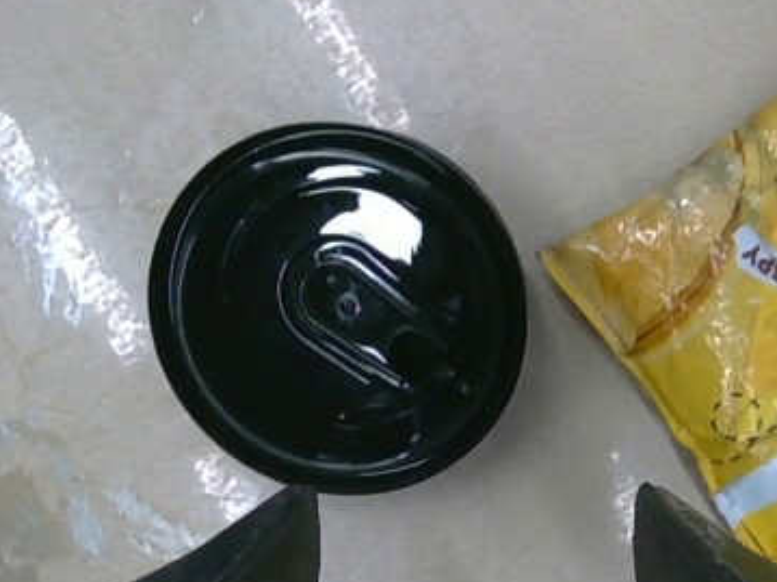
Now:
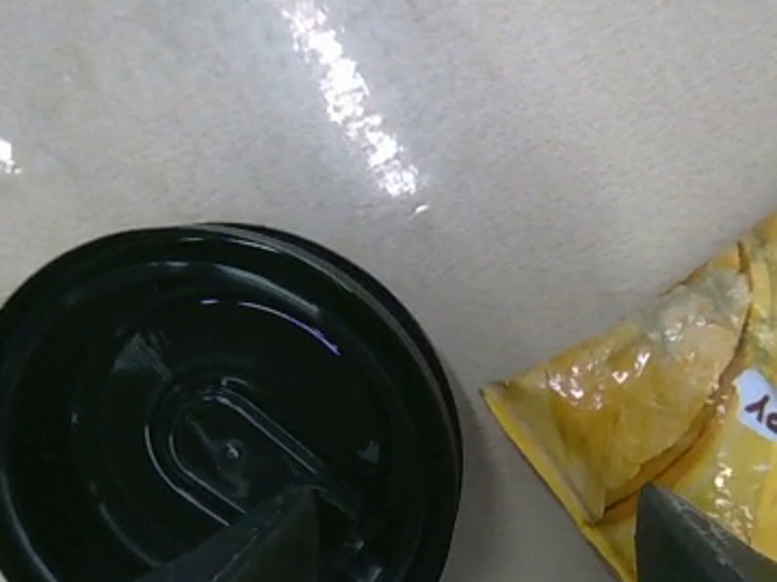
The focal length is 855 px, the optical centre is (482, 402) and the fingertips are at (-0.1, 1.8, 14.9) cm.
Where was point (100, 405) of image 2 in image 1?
[245, 273]
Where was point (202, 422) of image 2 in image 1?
[324, 282]
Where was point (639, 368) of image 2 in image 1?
[660, 229]
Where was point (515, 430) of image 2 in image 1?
[565, 283]
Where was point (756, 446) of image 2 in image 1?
[750, 285]
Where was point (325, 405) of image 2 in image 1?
[422, 262]
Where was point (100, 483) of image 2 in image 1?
[247, 333]
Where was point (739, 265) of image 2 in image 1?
[735, 146]
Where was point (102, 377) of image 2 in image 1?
[247, 250]
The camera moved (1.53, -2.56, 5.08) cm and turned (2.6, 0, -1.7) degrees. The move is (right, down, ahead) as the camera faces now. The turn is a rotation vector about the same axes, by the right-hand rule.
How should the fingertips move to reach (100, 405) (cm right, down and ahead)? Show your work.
In image 1: (245, 273)
Lens distortion: small
Corrected for the turn = (245, 273) rotated by (-2.6, 0, 1.7) degrees = (250, 306)
Disparity in x = 250 - 100 = 150 px
Pixels from centre = 250 - 482 = -232 px
Depth = (focal length * move right - pixels from centre * move ahead) / disparity = (855 * 1.53 - (-232) * 5.08) / 150 = (1308.15 - (-1178.56)) / 150 = 2486.71 / 150 = 16.6 cm
Right of the camera = (x - centre x) * depth / focal length = (100 - 482) * 16.6 / 855 = -7.4 cm
Down from the camera = (y - centre y) * depth / focal length = (405 - 402) * 16.6 / 855 = 0.1 cm
From the fingertips = (right, down, depth) - fingertips = (-7.4, 0.1, 16.6) - (-0.1, 1.8, 14.9) = (-7.3, -1.7, 1.7) cm
Is that point where the fingertips would close? no
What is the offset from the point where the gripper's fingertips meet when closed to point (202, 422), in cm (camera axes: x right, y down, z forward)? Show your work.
In image 1: (324, 282)
Lens distortion: small
Corrected for the turn = (324, 282) rotated by (-2.6, 0, 1.7) degrees = (328, 317)
Disparity in x = 328 - 202 = 126 px
Pixels from centre = 328 - 482 = -154 px
Depth = (focal length * move right - pixels from centre * move ahead) / disparity = (855 * 1.53 - (-154) * 5.08) / 126 = (1308.15 - (-782.32)) / 126 = 2090.47 / 126 = 16.6 cm
Right of the camera = (x - centre x) * depth / focal length = (202 - 482) * 16.6 / 855 = -5.4 cm
Down from the camera = (y - centre y) * depth / focal length = (422 - 402) * 16.6 / 855 = 0.4 cm
From the fingertips = (right, down, depth) - fingertips = (-5.4, 0.4, 16.6) - (-0.1, 1.8, 14.9) = (-5.3, -1.4, 1.7) cm
Is that point where the fingertips would close? no
